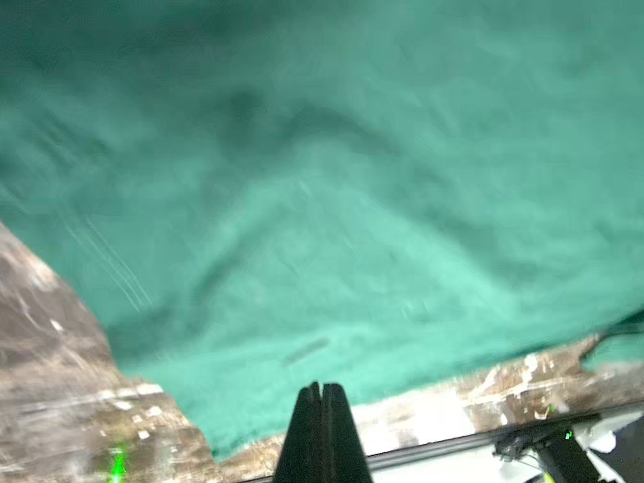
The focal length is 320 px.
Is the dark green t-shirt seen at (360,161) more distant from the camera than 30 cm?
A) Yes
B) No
B)
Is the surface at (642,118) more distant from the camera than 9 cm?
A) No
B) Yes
B)
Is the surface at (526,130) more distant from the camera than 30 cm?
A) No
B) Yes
A)
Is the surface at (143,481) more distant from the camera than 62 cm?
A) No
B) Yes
A)
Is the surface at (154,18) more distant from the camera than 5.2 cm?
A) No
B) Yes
B)
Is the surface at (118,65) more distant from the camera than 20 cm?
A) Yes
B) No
B)
